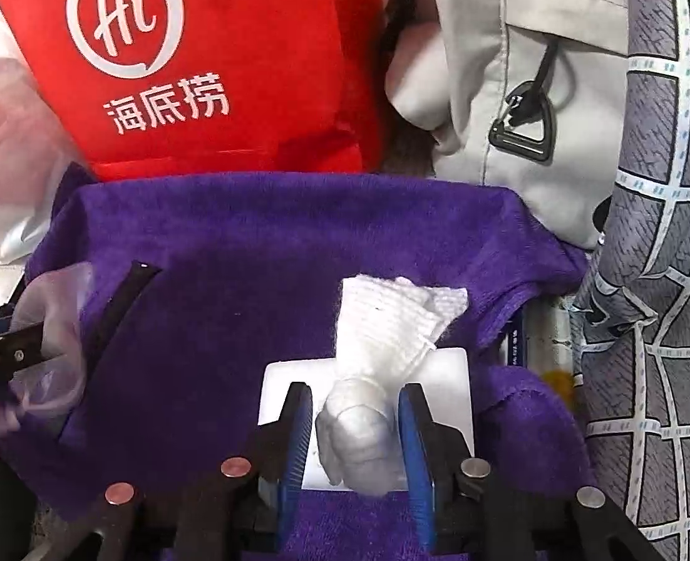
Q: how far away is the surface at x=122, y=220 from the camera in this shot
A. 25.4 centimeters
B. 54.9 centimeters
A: A
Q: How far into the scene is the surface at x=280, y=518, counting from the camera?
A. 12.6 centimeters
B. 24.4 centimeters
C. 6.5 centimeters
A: C
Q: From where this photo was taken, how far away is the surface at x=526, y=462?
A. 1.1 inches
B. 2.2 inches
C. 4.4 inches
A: C
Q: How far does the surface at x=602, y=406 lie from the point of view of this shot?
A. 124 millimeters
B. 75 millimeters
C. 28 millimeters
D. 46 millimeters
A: A
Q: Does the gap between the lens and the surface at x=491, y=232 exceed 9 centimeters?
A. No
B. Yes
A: B
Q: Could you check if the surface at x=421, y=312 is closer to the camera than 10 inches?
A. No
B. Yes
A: B
